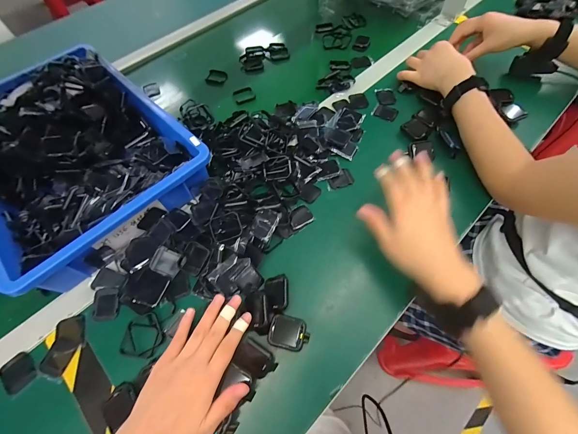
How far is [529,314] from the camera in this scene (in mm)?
414

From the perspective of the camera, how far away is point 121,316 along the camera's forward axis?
1.157 ft

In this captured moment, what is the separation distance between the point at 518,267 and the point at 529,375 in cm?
23.9

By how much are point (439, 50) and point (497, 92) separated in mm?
145

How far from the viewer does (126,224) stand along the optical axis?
36.8 cm

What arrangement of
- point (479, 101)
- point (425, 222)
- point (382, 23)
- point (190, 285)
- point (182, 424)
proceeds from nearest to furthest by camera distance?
point (182, 424)
point (425, 222)
point (190, 285)
point (479, 101)
point (382, 23)

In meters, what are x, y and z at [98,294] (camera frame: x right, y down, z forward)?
(-0.258, 0.106, 0.369)

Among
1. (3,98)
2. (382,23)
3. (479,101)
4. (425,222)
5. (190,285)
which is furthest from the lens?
(382,23)

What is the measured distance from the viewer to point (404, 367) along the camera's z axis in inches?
33.23

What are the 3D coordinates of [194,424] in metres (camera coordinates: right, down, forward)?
(-0.093, 0.202, 0.265)

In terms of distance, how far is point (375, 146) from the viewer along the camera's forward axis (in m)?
0.474

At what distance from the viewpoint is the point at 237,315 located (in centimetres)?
34.0

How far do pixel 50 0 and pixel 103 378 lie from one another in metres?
2.354

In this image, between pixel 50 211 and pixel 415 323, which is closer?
pixel 50 211

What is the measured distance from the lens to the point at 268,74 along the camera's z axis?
1.964ft

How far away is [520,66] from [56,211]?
838 mm

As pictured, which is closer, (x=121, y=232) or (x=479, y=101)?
(x=121, y=232)

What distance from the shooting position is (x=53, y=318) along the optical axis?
0.359 meters

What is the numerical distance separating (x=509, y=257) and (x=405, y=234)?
26.8cm

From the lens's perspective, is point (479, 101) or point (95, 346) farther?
point (479, 101)

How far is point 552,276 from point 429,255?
235mm

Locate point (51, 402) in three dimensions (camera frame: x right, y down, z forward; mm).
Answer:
(-278, 217, 317)

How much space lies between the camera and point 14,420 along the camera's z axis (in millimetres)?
313
